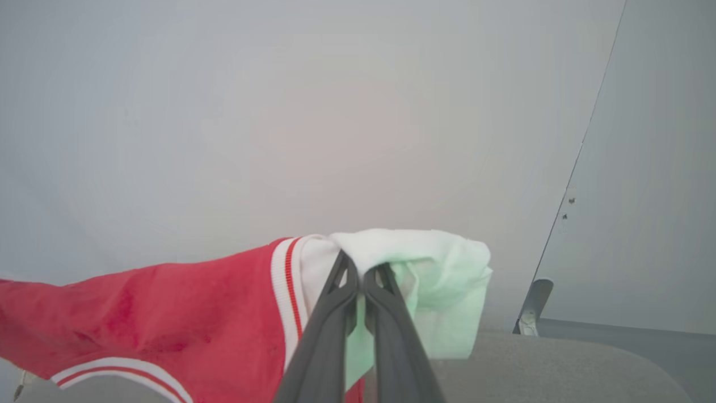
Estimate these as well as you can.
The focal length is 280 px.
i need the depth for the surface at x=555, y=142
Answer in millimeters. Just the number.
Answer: 437
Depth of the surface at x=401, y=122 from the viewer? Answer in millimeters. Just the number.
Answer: 452
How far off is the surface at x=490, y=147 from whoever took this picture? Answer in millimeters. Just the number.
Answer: 452
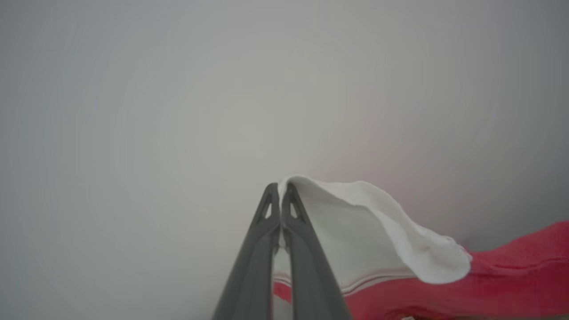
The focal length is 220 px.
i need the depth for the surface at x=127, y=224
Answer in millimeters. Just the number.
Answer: 309
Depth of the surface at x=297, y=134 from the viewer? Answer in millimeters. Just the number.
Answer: 336
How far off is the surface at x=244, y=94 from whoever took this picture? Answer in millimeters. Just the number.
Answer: 319
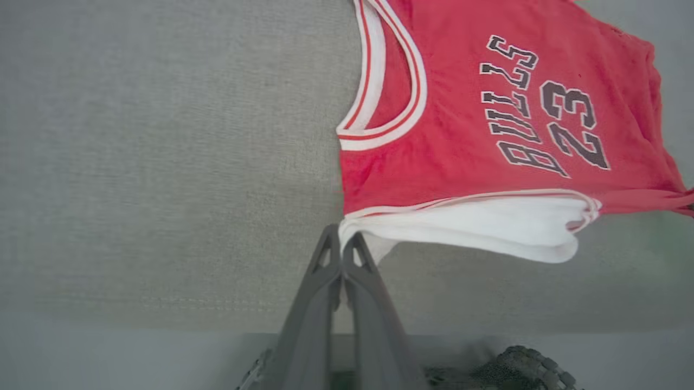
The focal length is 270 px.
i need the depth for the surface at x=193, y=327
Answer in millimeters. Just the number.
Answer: 192
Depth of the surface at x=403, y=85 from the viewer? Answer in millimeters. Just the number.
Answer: 235
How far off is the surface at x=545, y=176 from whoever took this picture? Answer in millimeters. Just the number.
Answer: 239
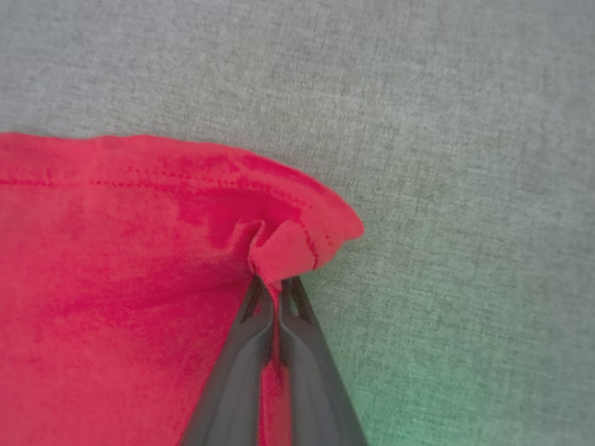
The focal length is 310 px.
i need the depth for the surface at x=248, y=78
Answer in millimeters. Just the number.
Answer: 122
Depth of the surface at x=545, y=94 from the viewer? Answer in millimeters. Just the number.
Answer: 117
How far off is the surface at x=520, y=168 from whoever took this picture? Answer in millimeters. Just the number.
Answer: 114
